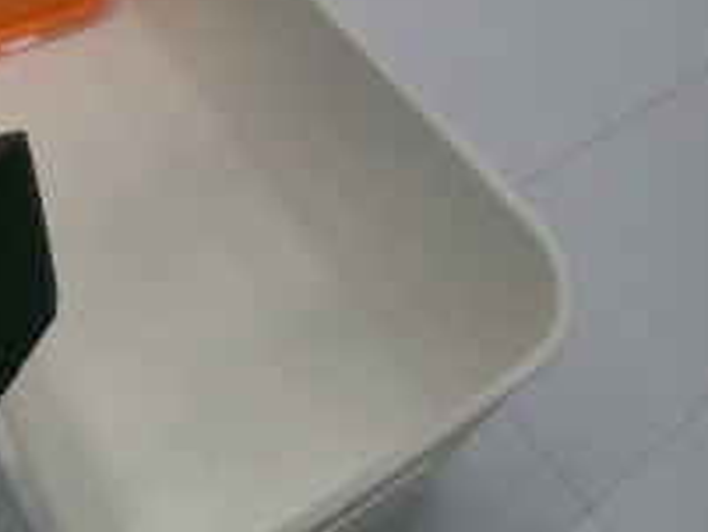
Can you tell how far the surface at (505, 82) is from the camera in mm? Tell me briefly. The camera depth at the surface at (505, 82) is 293 millimetres.
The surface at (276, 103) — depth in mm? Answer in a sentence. The distance between the lens and the surface at (276, 103) is 218 millimetres.
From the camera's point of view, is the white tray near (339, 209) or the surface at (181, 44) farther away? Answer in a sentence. Looking at the surface at (181, 44) and the white tray near (339, 209), the one further back is the surface at (181, 44).
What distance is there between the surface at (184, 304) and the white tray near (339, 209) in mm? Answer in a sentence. Measured point to point, the surface at (184, 304) and the white tray near (339, 209) are 57 millimetres apart.
